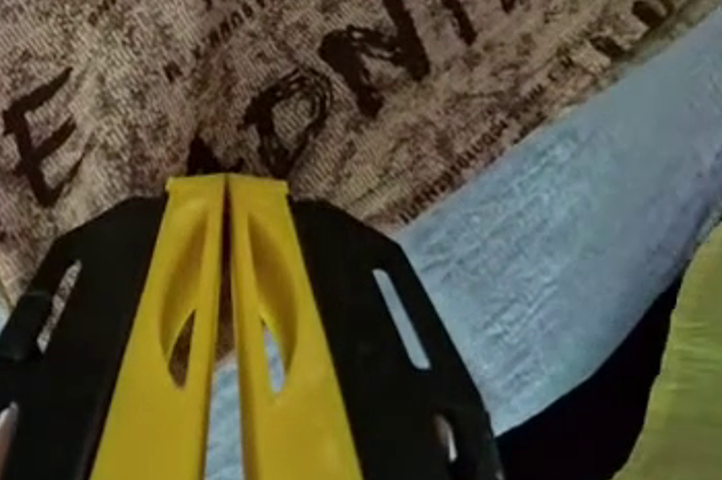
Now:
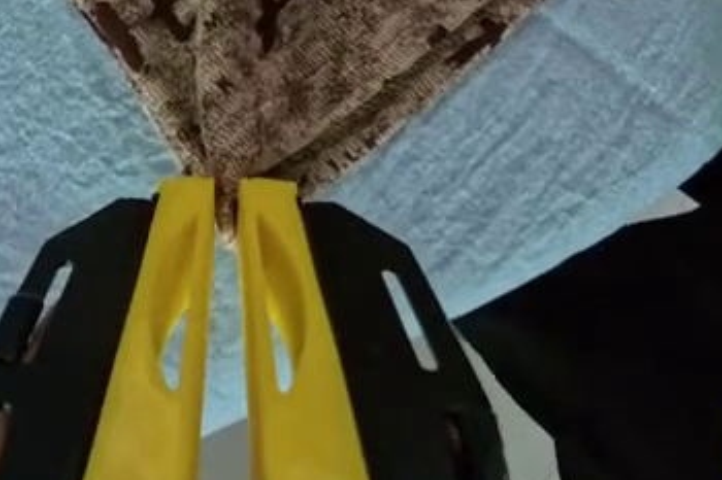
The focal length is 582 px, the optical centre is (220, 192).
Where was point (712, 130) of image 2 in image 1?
[529, 404]
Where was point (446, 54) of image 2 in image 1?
hidden
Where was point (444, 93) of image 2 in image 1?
hidden
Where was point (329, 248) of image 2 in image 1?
on the gripper
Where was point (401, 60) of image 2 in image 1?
hidden
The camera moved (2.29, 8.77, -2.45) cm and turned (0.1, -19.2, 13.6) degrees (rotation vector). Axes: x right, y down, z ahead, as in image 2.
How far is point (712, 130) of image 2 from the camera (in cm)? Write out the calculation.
Same point in image 1: (529, 404)
Lens distortion: too large to triangulate
Depth by eye ~ 21.6 cm
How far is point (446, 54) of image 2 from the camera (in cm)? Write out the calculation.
Same point in image 1: hidden, so can't triangulate
Depth by eye ~ 22.7 cm
